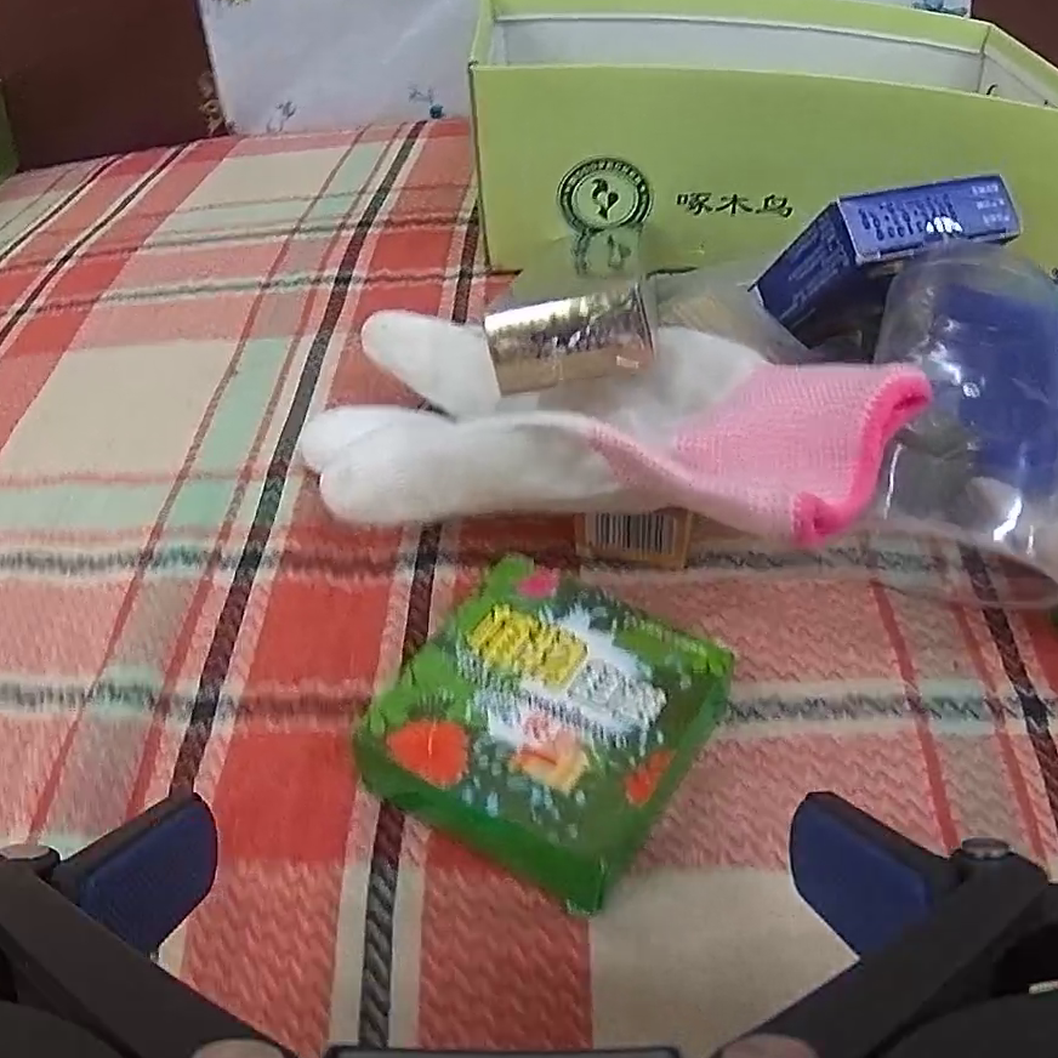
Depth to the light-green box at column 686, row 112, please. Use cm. 28.7 centimeters
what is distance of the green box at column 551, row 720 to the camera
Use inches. 7.1 inches
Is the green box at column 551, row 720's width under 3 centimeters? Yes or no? no
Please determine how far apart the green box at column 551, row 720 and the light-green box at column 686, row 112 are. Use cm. 22.9 centimeters
